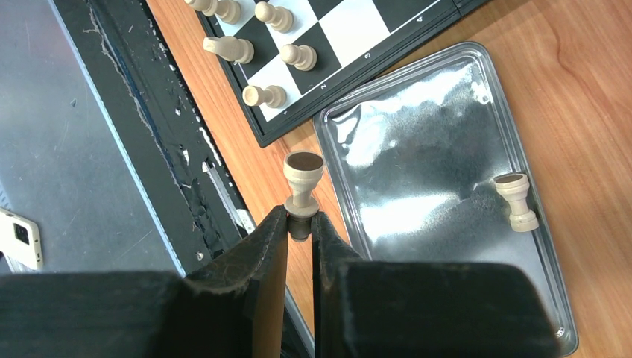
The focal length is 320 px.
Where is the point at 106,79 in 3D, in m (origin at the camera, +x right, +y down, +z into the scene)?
(-0.232, -0.110, 0.357)

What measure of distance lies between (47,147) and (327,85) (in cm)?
44.9

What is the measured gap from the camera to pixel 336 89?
0.214 metres

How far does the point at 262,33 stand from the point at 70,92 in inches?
12.30

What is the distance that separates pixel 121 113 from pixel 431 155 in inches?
13.02

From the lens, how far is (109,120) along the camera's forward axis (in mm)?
369

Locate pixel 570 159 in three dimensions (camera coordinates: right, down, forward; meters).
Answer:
(0.145, -0.010, 0.178)

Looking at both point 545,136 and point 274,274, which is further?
point 545,136

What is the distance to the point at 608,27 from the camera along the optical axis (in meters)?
0.162

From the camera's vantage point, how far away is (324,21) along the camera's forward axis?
209 mm

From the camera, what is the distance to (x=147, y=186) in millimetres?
356

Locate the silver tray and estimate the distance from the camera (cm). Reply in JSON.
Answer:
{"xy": [417, 149], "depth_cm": 21.4}

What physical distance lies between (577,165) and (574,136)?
0.052 feet

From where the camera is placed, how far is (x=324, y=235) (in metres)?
0.107

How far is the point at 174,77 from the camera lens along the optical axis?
312 mm

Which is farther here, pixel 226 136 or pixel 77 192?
pixel 77 192

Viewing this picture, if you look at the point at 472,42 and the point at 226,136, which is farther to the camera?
the point at 226,136

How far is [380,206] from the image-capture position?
0.767 feet
